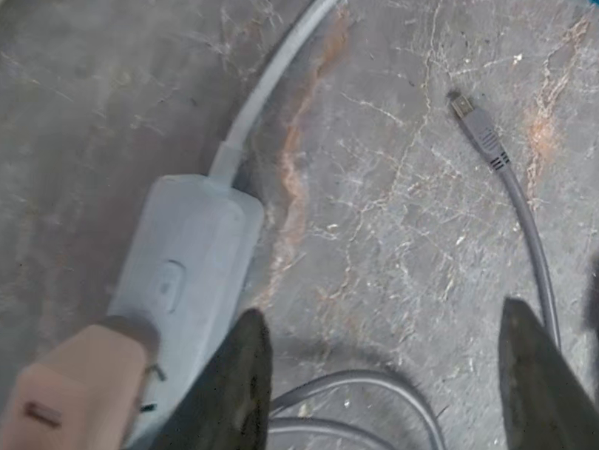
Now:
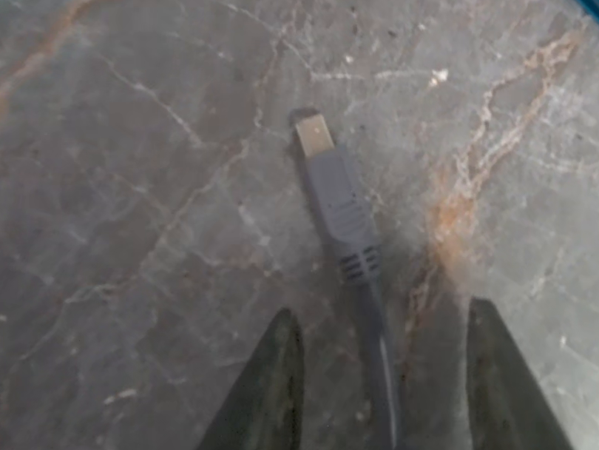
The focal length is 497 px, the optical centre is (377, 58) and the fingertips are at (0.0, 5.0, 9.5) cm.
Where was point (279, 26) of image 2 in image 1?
[425, 52]
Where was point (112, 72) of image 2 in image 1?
[347, 98]
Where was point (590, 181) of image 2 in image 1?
out of view
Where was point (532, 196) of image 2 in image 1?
[579, 108]
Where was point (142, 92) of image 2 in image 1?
[365, 104]
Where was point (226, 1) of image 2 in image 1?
[393, 45]
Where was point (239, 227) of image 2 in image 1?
[434, 158]
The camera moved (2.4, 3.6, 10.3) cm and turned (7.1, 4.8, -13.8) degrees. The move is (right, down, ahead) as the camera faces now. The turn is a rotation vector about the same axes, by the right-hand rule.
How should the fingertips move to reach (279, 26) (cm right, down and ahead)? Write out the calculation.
In image 1: (425, 52)
Lens distortion: small
Corrected for the turn = (425, 52) rotated by (-7.1, -4.8, 13.8) degrees = (376, 120)
Shift in x = 376 − 279 = 97 px
Pixels from centre = 376 − 377 = -1 px
Depth = (focal length × move right − pixels from centre × move ahead) ÷ shift = (497 × 2.4 − (-1) × 10.3) ÷ 97 = (1192.8 − (-10.3)) ÷ 97 = 1203.1 ÷ 97 = 12.4 cm
Right of the camera = (x − centre x) × depth ÷ focal length = (279 − 377) × 12.4 ÷ 497 = -2.4 cm
Down from the camera = (y − centre y) × depth ÷ focal length = (26 − 58) × 12.4 ÷ 497 = -0.8 cm
Offset = (right, down, depth) − fingertips = (-2.4, -0.8, 12.4) − (0.0, 5.0, 9.5) = (-2.4, -5.8, 2.9) cm
Would the fingertips close on that exact spot? no
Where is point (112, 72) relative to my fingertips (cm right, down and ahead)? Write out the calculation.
In image 1: (347, 98)
Lens distortion: small
Corrected for the turn = (347, 98) rotated by (-7.1, -4.8, 13.8) degrees = (288, 147)
Shift in x = 288 − 112 = 176 px
Pixels from centre = 288 − 377 = -89 px
Depth = (focal length × move right − pixels from centre × move ahead) ÷ shift = (497 × 2.4 − (-89) × 10.3) ÷ 176 = (1192.8 − (-916.7)) ÷ 176 = 2109.5 ÷ 176 = 12.0 cm
Right of the camera = (x − centre x) × depth ÷ focal length = (112 − 377) × 12.0 ÷ 497 = -6.4 cm
Down from the camera = (y − centre y) × depth ÷ focal length = (72 − 58) × 12.0 ÷ 497 = 0.3 cm
Offset = (right, down, depth) − fingertips = (-6.4, 0.3, 12.0) − (0.0, 5.0, 9.5) = (-6.4, -4.7, 2.5) cm
Would the fingertips close on that exact spot? no
